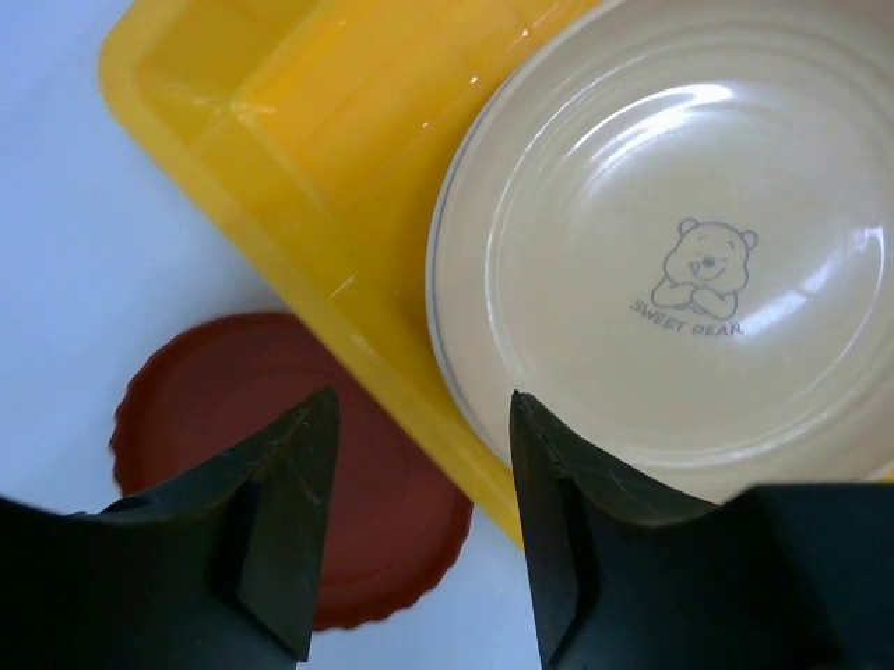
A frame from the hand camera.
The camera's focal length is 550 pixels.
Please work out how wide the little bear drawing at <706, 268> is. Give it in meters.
Around 0.034m, I'd say.
